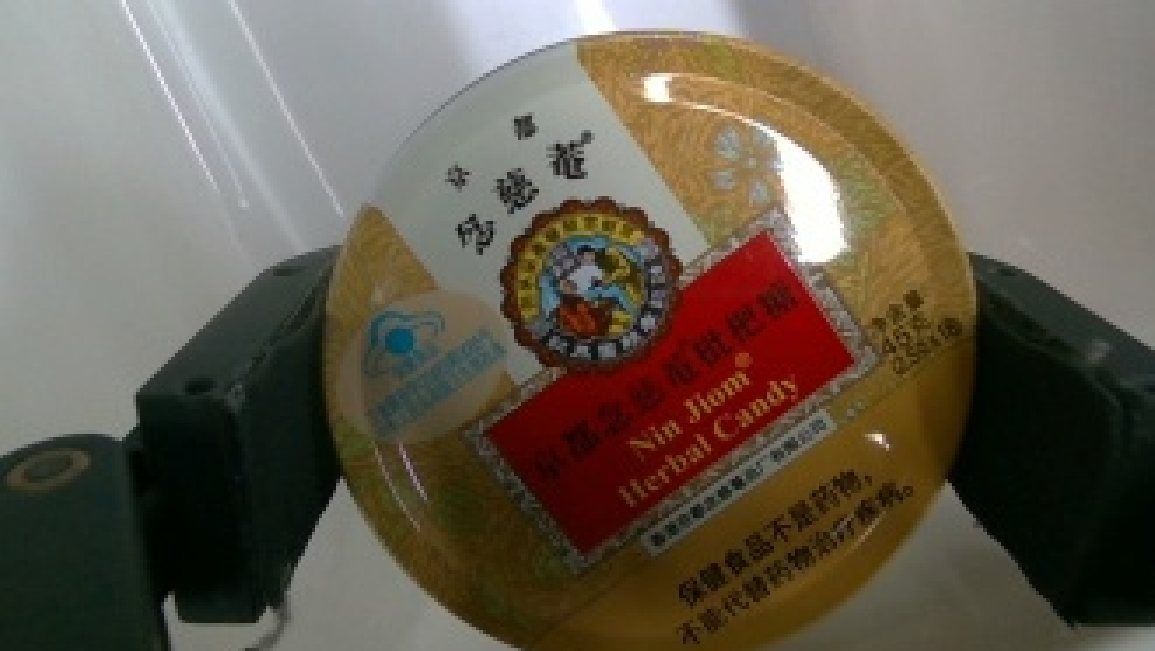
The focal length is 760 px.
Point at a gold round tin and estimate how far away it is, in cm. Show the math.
Position in the image: (652, 295)
Edges: (327, 348), (971, 348)
Apparent span = 971 - 327 = 644 px
Actual span ~ 6.2 cm
Depth = focal length * actual span / apparent span = 760 * 6.2 / 644 = 7.3 cm
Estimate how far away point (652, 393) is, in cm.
7.1
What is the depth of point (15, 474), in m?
0.059
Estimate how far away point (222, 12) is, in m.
0.172
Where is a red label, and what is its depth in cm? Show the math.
Position in the image: (631, 428)
Edges: (539, 498), (814, 299)
Apparent span = sqrt((814 - 539)**2 + (498 - 299)**2) = 339 px
Actual span ~ 3.2 cm
Depth = focal length * actual span / apparent span = 760 * 3.2 / 339 = 7.2 cm
